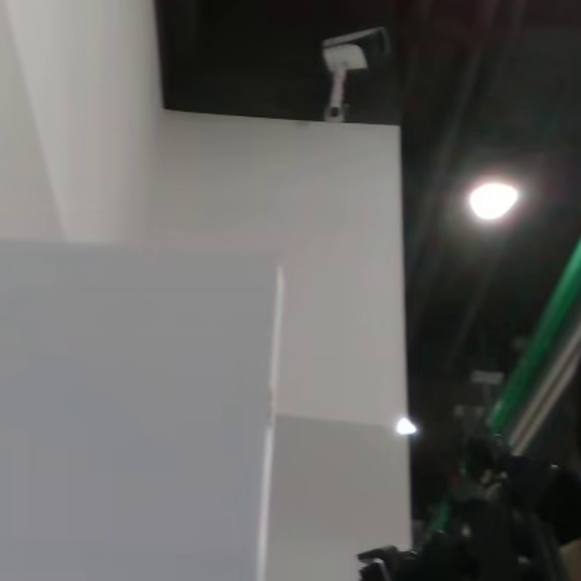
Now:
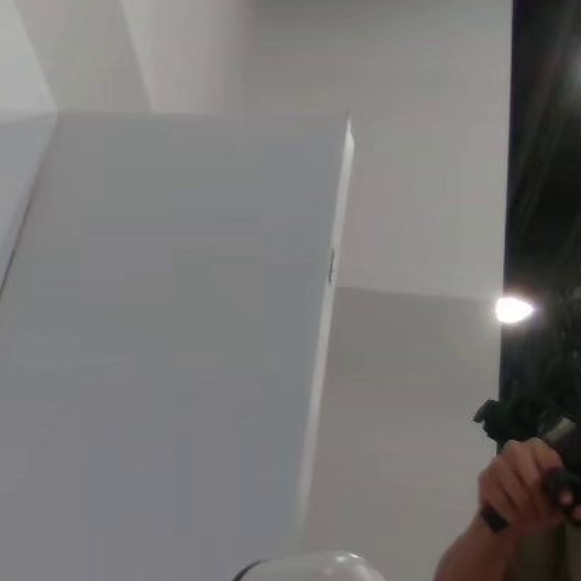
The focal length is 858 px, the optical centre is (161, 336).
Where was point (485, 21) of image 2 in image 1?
[376, 160]
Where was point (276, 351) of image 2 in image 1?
[217, 504]
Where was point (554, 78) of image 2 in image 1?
[432, 212]
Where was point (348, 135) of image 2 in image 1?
[279, 275]
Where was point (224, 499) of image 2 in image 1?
out of view
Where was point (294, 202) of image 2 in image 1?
[229, 341]
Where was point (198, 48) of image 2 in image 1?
[108, 175]
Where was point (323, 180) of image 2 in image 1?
[257, 319]
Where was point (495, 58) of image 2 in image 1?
[387, 195]
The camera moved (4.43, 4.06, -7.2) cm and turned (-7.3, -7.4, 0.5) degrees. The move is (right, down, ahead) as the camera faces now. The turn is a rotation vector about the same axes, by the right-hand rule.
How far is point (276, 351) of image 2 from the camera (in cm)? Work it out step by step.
Match in image 1: (217, 504)
Lens distortion: small
Corrected for the turn = (217, 504) rotated by (7.3, 7.4, -0.5) degrees = (329, 393)
Disparity in x = 329 - 276 = 53 px
Pixels from centre = 329 - 161 = 168 px
Depth = (focal length * move right - pixels from centre * move ahead) / disparity = (858 * 4.43 - 168 * (-7.2)) / 53 = (3800.94 - (-1209.6)) / 53 = 5010.54 / 53 = 94.5 cm
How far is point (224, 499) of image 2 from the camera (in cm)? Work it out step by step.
Match in image 1: out of view, so can't triangulate
Estimated depth: about 85.5 cm
